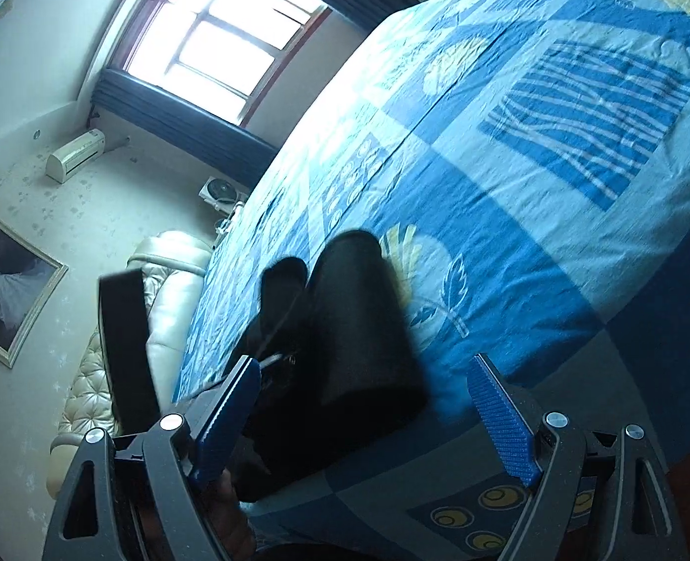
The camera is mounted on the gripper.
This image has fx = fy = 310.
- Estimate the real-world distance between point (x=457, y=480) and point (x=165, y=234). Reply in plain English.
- Taking depth into account, point (x=457, y=480) and point (x=165, y=234) are 2331 millimetres apart.
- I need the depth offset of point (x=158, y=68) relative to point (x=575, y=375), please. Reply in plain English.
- Compared with point (x=575, y=375), point (x=158, y=68) is farther from the lens by 2176 millimetres.
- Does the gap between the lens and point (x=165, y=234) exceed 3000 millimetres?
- no
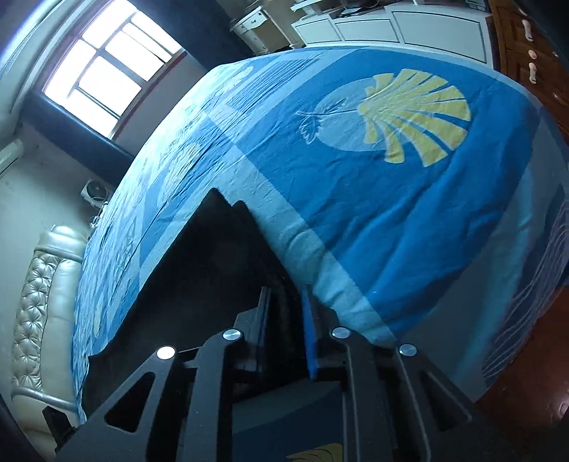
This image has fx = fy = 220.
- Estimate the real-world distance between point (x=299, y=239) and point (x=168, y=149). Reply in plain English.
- Taking depth into account, point (x=299, y=239) and point (x=168, y=149) are 492 millimetres apart.
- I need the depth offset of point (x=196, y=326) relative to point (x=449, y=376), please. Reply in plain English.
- Compared with point (x=449, y=376), point (x=196, y=326) is farther from the lens by 89 millimetres.
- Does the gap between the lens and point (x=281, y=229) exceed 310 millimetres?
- no
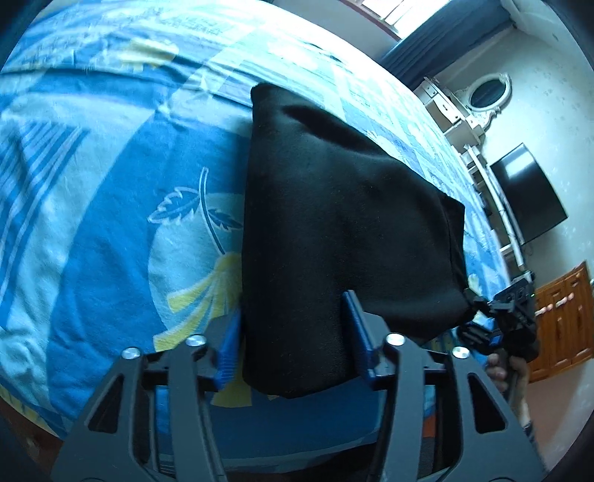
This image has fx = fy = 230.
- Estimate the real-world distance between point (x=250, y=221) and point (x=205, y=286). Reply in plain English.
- Taking depth into account, point (x=250, y=221) and point (x=205, y=286) are 46 millimetres apart.
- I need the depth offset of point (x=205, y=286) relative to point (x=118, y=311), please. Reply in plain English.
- Compared with point (x=118, y=311), point (x=205, y=286) is farther from the lens by 33 millimetres.
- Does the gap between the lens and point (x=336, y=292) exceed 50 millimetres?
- yes
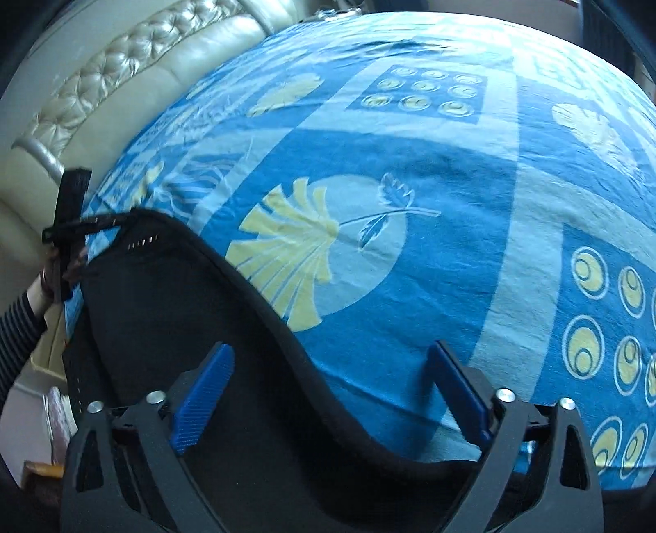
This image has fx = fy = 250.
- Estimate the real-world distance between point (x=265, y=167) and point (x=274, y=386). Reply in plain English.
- Taking depth into account, point (x=265, y=167) and point (x=274, y=386) are 168 millimetres apart.
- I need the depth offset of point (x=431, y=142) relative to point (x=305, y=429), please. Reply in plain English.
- Compared with point (x=305, y=429), point (x=431, y=142) is farther from the lens by 54 millimetres.
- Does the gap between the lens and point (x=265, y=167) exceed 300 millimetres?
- no
